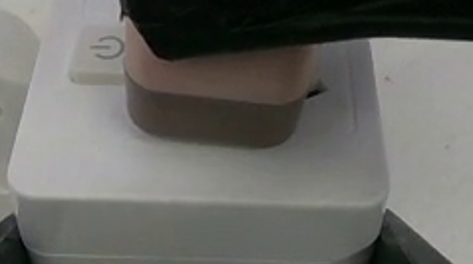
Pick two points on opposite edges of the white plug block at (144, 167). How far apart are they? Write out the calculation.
Physical size ≈ 5.8 cm
Endpoints: (18, 131), (377, 234)
Apparent size = √((377 − 18)² + (234 − 131)²) = 373 px
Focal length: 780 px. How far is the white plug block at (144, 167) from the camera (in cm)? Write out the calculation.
Distance from the camera = focal length × physical size / apparent size = 780 × 5.8 / 373 = 12.1 cm
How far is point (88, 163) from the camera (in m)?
0.116
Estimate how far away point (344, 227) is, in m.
0.118
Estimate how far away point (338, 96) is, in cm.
12.6
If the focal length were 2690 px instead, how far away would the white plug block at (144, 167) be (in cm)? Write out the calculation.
Distance from the camera = focal length × physical size / apparent size = 2690 × 5.8 / 373 = 41.8 cm
